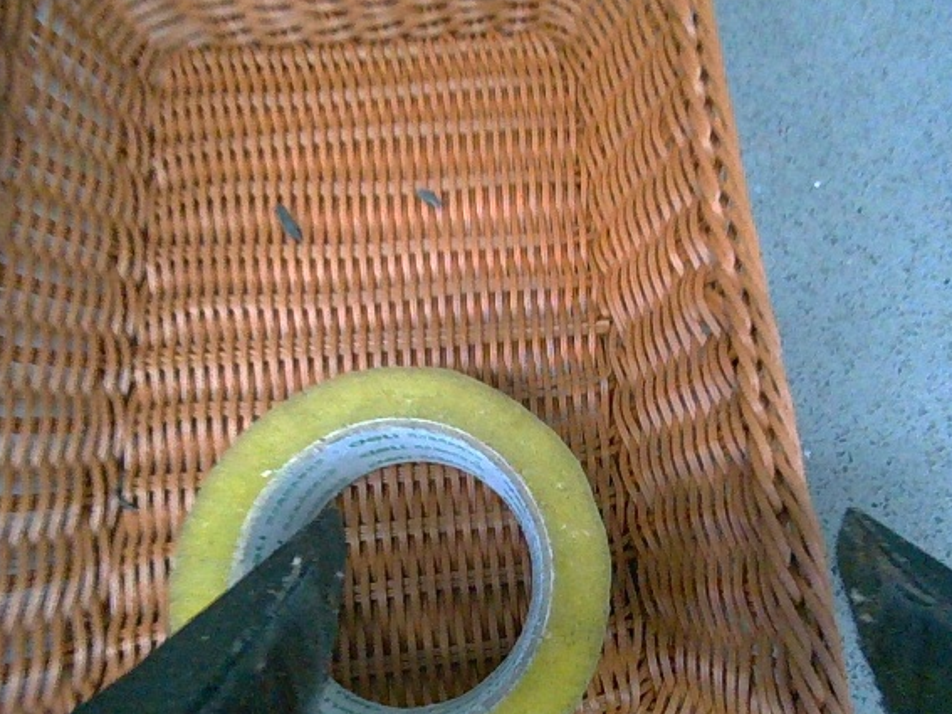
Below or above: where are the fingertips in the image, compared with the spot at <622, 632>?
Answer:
above
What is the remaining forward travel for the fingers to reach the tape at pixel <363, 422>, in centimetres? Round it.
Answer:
~7 cm
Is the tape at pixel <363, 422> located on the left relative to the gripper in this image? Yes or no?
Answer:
yes
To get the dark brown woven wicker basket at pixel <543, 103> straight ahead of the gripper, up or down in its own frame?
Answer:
up
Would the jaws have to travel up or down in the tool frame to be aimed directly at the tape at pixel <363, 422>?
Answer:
down
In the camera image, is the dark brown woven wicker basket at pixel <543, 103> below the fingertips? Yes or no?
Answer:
no
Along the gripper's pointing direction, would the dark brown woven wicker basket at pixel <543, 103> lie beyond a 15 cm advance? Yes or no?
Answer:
yes
